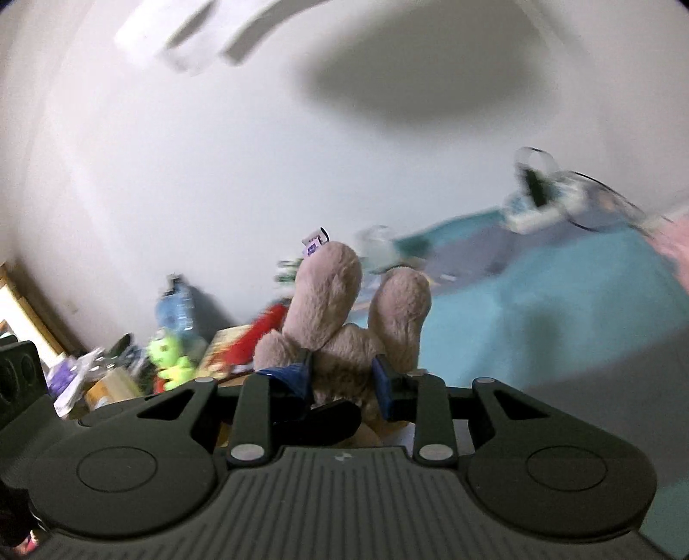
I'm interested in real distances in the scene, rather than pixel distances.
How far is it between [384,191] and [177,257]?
656 mm

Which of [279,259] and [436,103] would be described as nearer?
[436,103]

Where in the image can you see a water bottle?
(176, 310)

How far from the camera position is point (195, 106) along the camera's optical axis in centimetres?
61.2

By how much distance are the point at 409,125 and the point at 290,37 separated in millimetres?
299

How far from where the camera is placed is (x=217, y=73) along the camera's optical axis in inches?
21.95

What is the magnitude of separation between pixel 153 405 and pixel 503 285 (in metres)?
0.464

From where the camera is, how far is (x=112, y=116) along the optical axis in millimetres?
657

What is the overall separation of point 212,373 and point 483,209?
745mm

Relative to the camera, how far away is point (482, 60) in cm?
44.2

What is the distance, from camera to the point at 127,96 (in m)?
0.614

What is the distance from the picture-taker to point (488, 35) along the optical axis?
41.0 cm

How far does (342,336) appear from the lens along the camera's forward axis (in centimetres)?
14.4

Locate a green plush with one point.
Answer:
[172, 362]

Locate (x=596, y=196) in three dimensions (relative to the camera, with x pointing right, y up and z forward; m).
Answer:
(0.461, 0.153, 0.440)

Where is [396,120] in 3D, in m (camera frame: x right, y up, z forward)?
(0.097, 0.303, 0.555)

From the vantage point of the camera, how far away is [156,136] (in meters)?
0.675

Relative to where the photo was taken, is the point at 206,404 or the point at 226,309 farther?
the point at 226,309

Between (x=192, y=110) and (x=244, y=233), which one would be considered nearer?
(x=192, y=110)
